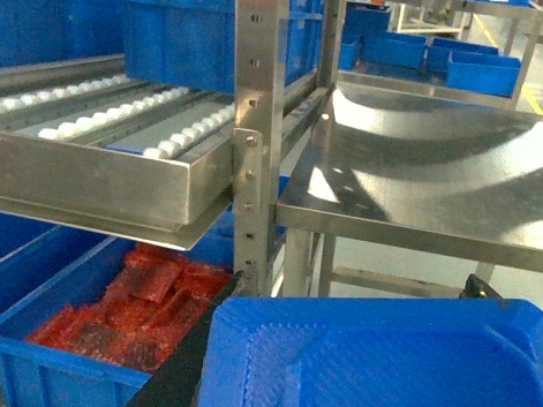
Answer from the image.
Q: Pick the nearer of the point at (193, 209) and the point at (494, 123).
A: point at (193, 209)
Q: Pick the nearer of the point at (288, 349) and the point at (421, 112).
A: point at (288, 349)
Q: Pick the nearer of the point at (158, 200) and the point at (520, 147).
A: point at (158, 200)
Q: Guess how far the point at (480, 157) is from the lens. (in centimetres)
A: 85.4
Q: Between the point at (494, 123) and the point at (288, 349), what's the distance (centimetres)?
A: 109.6
Q: what is distance between the point at (480, 157) and the point at (520, 147)
(in centimetres)
A: 13.0
